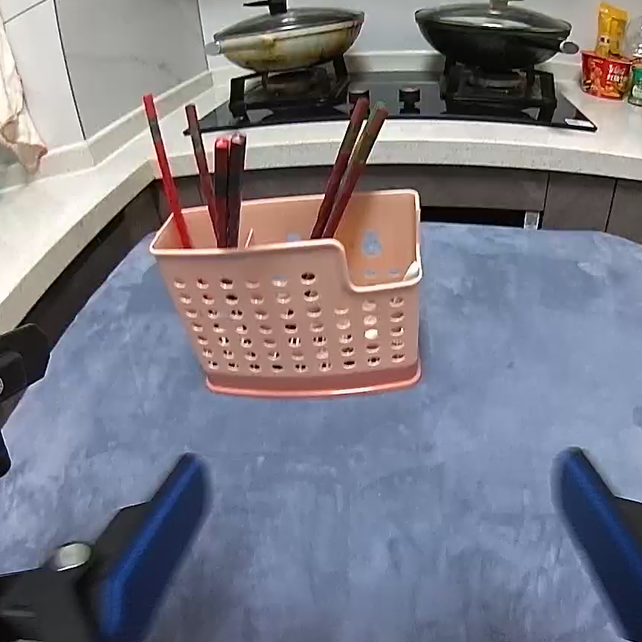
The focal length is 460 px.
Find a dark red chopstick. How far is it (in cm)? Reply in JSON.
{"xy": [147, 100], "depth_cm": 27.7}
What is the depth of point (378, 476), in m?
0.316
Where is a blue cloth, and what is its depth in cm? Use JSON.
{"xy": [387, 617], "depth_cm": 24.3}
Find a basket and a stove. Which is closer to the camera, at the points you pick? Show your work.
Basket: pixel (288, 315), depth ≈ 31.5 cm
Stove: pixel (312, 94), depth ≈ 84.5 cm
Compare the depths: 31.5 < 84.5
Closer: basket
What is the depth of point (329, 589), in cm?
25.7
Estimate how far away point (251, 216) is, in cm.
32.7
